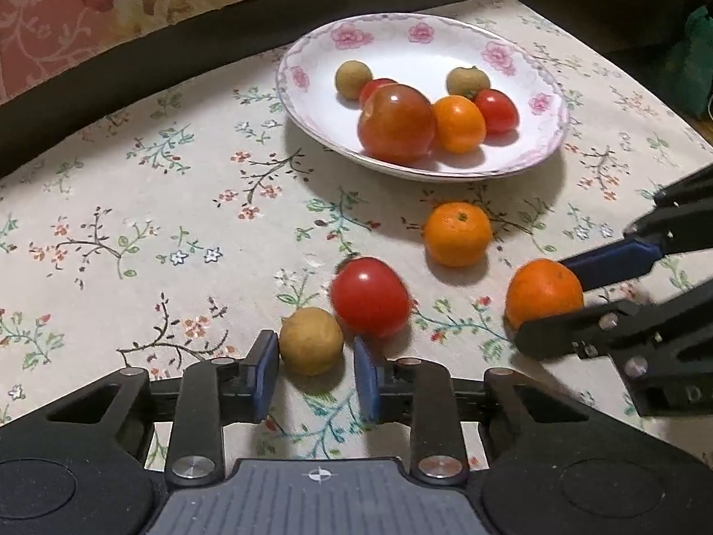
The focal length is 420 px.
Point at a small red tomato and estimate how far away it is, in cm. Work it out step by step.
Location: (368, 296)
Opposite edges: (341, 268), (400, 328)
Size in the image = √((400 - 341)² + (328 - 268)²) = 84 px
True size ≈ 3.3 cm
Distance from the camera = focal length · true size / size in the image = 420 · 3.3 / 84 = 16.5 cm
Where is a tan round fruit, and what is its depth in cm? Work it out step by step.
Location: (312, 341)
Opposite edges: (311, 307), (311, 375)
Size in the image = 375 - 307 = 68 px
True size ≈ 2.6 cm
Distance from the camera = focal length · true size / size in the image = 420 · 2.6 / 68 = 16.1 cm
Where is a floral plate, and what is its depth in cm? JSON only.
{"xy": [415, 50], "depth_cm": 29.3}
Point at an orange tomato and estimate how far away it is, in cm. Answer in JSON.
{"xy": [459, 118], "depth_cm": 21.4}
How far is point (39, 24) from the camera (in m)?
0.21
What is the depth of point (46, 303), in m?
0.19
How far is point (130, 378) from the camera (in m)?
0.09
